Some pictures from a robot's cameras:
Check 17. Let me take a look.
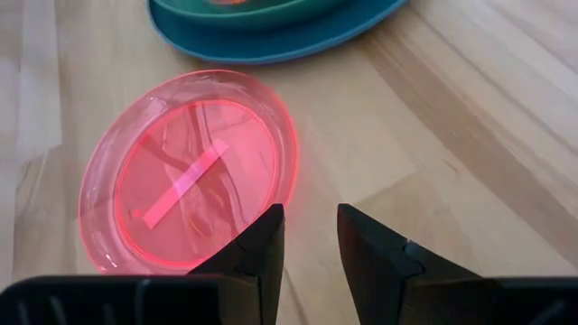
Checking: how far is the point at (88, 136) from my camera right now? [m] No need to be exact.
0.24 m.
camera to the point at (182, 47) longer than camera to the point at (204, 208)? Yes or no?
Yes.
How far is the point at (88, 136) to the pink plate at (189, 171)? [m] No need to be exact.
0.11 m.
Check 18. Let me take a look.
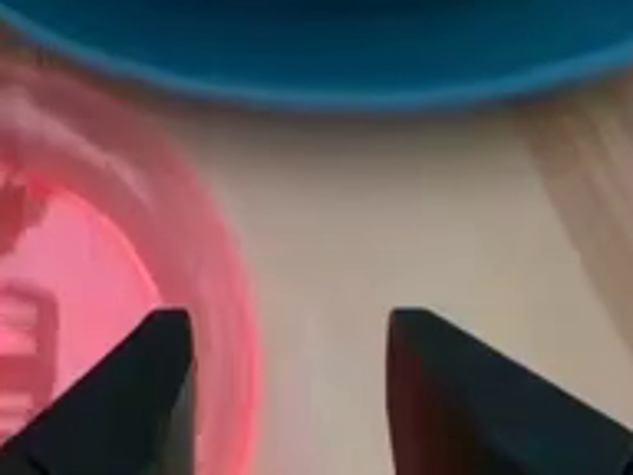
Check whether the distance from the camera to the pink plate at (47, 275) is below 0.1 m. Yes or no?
No.
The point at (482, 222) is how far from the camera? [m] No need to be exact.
0.23 m.
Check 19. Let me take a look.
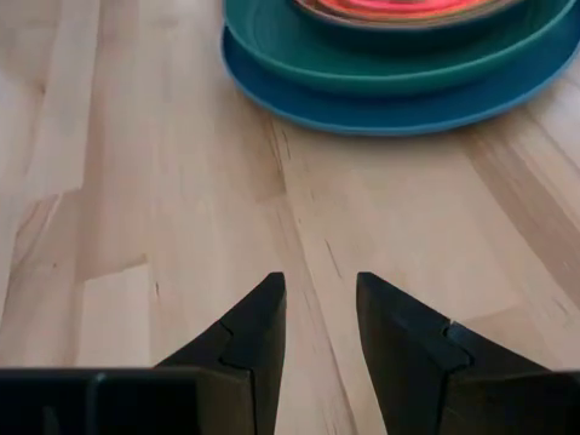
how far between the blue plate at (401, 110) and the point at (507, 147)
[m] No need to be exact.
0.07 m.
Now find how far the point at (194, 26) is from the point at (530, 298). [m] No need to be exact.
0.35 m.
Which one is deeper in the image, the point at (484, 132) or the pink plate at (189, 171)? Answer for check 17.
The pink plate at (189, 171).
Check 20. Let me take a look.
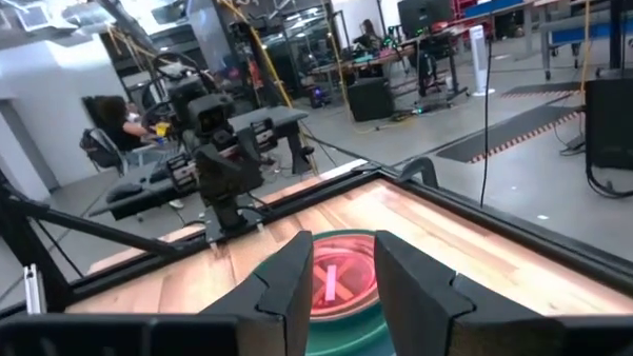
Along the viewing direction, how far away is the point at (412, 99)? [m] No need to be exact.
4.44 m.
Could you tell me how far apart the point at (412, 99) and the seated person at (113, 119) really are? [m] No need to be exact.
3.47 m.
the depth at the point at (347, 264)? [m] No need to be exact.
0.49 m.
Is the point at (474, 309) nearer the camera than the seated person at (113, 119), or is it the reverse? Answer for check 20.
The point at (474, 309).
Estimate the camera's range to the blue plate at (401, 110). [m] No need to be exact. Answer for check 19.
0.24 m.
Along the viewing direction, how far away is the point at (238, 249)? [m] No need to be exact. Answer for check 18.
0.22 m.
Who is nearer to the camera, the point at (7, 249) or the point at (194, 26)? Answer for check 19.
The point at (7, 249).
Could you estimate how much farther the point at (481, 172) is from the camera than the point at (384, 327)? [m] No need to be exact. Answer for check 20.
2.04 m.
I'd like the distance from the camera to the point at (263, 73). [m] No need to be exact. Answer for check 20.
1.41 m.
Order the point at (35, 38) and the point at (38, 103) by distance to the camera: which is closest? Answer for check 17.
The point at (38, 103).
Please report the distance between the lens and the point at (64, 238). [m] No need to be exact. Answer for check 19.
0.25 m.
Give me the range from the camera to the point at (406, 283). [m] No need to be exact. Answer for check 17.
0.06 m.
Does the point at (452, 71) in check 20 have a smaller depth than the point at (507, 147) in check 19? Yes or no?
No.
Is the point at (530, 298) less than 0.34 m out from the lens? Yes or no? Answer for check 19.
Yes.
